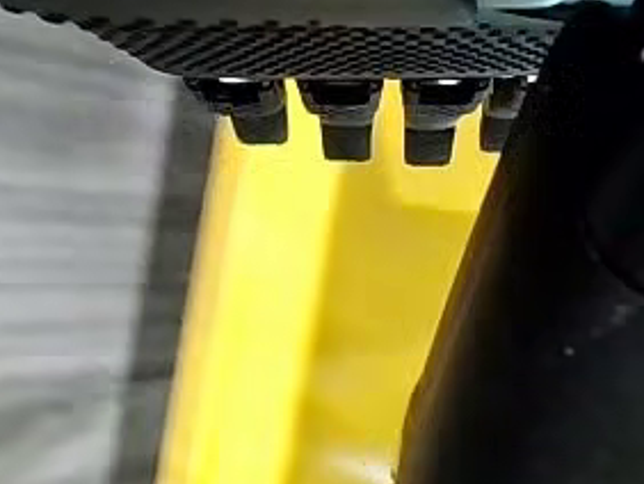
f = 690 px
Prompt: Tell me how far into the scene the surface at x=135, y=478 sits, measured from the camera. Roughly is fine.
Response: 30 in.

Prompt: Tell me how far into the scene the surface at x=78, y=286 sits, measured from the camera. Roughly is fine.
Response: 27 in.

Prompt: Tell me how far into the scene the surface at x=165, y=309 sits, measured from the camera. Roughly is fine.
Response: 29 in.

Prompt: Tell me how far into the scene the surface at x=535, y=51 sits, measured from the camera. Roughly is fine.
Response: 3 in.

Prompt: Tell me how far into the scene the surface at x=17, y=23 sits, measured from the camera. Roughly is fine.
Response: 23 in.

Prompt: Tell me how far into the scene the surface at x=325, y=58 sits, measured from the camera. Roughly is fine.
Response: 3 in.

